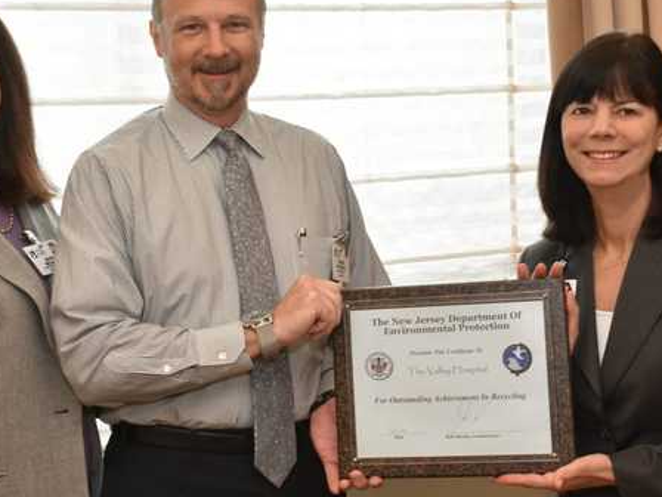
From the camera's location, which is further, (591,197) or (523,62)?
(523,62)

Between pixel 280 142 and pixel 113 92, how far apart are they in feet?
2.60

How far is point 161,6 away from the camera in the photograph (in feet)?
7.96

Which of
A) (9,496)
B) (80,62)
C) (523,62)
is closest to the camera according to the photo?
(9,496)

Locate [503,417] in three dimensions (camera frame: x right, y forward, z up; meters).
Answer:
(0.34, 2.23, -0.33)

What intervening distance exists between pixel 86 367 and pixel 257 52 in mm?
783

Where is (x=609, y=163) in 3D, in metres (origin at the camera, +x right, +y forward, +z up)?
(0.55, 2.25, 0.17)

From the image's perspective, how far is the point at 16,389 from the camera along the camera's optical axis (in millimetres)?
2151

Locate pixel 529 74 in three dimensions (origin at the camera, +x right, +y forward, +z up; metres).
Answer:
(0.64, 3.65, 0.56)

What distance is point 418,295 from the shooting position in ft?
7.32

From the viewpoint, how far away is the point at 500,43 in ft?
11.9

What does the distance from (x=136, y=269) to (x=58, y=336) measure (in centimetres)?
22

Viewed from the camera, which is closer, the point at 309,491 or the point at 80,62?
the point at 309,491

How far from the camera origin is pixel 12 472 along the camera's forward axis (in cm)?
214

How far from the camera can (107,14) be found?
3.11 metres

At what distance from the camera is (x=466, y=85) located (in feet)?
11.8

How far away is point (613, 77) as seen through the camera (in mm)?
2254

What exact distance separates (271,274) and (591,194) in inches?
27.5

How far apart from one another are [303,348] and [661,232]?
30.5 inches

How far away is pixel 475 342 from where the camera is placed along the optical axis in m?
2.23

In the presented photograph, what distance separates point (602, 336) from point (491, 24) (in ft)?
5.30

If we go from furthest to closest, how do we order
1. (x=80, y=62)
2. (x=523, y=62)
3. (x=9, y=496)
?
(x=523, y=62) → (x=80, y=62) → (x=9, y=496)
